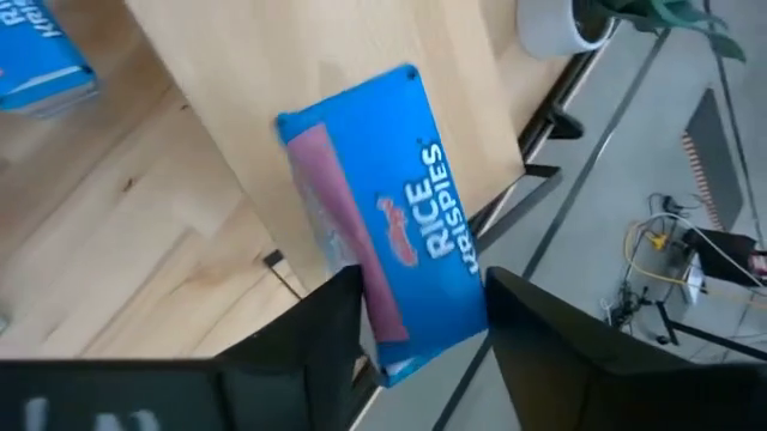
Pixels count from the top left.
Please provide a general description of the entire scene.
A black gripper holds a blue Rice Krispies box above a light wooden surface, and part of another blue box is visible at the upper left. A plant in a white pot stands at the upper right. Cables and dark equipment lie on a grey floor at the right.
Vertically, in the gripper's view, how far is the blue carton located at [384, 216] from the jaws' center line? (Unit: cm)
Around 2.4 centimetres up, I think.
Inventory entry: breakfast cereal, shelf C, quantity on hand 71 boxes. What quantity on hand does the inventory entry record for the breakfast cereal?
The inventory entry records a quantity on hand of 71 boxes.
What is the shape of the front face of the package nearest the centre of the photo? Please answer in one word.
Rectangular
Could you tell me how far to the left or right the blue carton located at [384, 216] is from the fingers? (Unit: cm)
Around 1.1 centimetres to the left.
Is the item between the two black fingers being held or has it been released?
The item is being held between the two black fingers.
